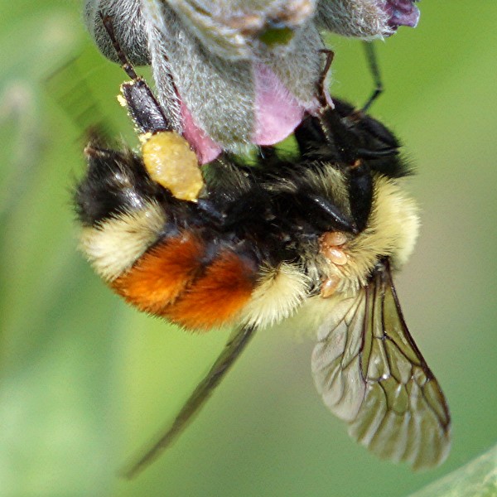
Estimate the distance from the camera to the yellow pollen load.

Roughly 2.0 in.

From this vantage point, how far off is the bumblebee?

It's roughly 2.1 in from the lens.

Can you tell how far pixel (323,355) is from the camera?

The camera is 2.3 in from pixel (323,355).

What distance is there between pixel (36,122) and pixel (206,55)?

roughly 0.6 in

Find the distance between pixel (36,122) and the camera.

Roughly 2.4 in from the viewpoint.

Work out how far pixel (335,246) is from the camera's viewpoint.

2.2 in.

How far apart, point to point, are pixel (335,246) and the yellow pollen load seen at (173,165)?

That's roughly 0.3 in.

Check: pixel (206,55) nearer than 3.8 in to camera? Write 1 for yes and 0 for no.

1

